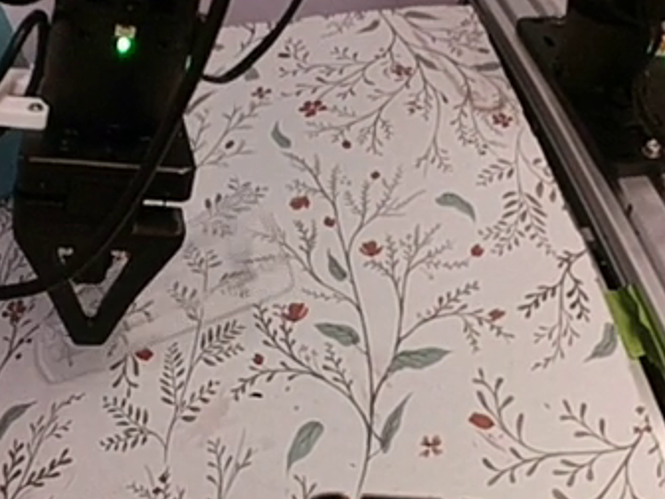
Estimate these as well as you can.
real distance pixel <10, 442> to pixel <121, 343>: 3.0 inches
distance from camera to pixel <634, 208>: 14.5 inches
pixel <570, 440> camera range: 10.7 inches
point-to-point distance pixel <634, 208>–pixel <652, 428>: 5.5 inches
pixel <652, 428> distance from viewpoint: 11.2 inches
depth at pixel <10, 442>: 11.8 inches
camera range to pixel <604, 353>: 11.9 inches
